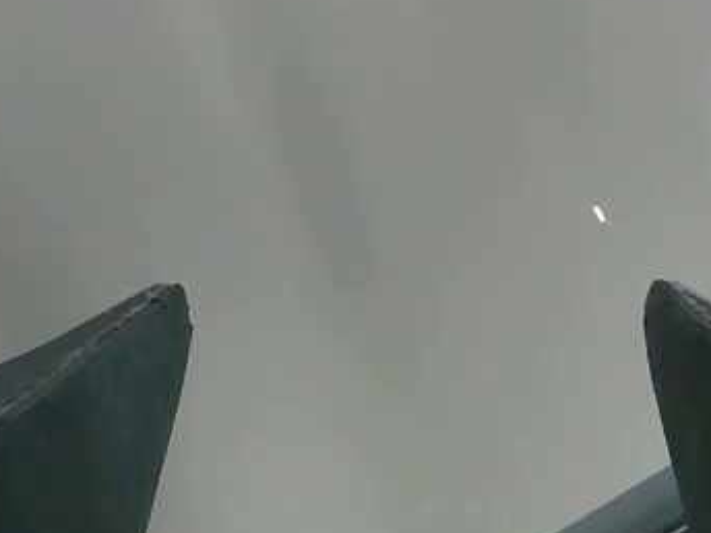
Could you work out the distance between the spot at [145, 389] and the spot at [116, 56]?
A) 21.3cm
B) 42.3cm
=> A)
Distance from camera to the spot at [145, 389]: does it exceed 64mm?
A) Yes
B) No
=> A)
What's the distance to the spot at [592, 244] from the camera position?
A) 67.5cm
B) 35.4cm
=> B)
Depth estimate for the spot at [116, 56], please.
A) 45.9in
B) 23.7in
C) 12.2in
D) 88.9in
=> C)
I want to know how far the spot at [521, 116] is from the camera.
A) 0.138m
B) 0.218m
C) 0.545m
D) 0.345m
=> D)
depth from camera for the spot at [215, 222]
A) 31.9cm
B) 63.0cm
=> A)
